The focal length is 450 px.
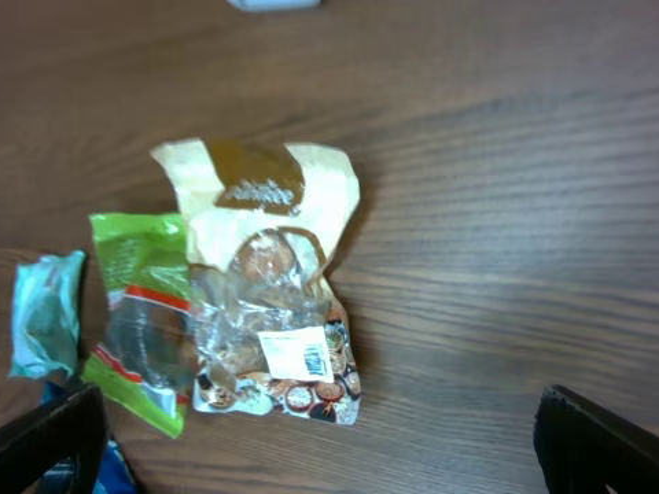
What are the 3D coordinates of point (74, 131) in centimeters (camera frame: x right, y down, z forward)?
(-27.3, -12.4, 46.7)

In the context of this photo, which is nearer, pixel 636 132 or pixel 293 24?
pixel 636 132

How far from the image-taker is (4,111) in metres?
0.519

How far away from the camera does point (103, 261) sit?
40.2 cm

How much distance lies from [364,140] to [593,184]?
0.155 meters

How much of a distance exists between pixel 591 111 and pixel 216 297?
27.7 centimetres

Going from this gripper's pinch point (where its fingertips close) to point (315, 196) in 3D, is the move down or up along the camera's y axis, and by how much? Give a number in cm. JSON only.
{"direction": "up", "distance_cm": 7.0}

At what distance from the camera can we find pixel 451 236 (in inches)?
12.15

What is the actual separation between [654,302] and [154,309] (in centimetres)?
34.5

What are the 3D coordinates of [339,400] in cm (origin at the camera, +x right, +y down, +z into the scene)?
(0.7, 10.4, 30.3)

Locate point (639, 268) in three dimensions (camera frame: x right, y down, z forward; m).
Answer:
(0.183, 0.013, 0.265)

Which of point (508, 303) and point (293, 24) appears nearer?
point (508, 303)

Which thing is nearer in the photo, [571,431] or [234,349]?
[571,431]

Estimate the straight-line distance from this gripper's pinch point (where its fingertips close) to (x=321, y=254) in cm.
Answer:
22.6

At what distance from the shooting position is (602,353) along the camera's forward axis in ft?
0.888

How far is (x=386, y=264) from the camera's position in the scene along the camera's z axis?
0.326m

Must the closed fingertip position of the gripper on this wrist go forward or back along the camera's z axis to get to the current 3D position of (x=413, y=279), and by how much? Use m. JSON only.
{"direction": "forward", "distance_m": 0.223}

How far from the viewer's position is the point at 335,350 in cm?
30.3

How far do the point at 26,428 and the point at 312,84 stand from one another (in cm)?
33.0

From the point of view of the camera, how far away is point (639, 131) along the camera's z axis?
269mm

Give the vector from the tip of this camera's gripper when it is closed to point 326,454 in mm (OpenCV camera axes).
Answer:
(0, 124, 243)

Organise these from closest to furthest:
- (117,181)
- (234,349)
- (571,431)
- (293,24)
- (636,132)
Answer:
1. (571,431)
2. (636,132)
3. (234,349)
4. (293,24)
5. (117,181)

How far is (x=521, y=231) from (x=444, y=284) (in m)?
0.061

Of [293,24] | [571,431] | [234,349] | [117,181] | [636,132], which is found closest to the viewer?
[571,431]

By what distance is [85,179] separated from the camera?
0.456 metres

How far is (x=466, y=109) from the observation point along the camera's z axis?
30.9cm

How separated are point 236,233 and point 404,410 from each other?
6.90 inches
